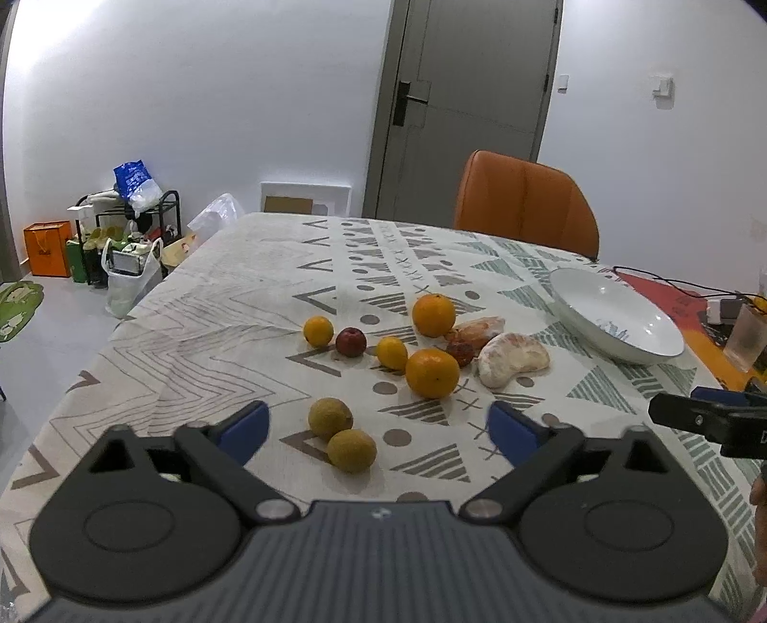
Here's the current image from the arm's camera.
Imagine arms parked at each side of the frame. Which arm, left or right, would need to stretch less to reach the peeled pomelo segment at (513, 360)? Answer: Right.
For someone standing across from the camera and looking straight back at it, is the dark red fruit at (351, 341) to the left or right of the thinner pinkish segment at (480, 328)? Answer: Right.
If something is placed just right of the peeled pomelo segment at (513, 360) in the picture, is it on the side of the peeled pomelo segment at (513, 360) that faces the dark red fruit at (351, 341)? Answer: No.
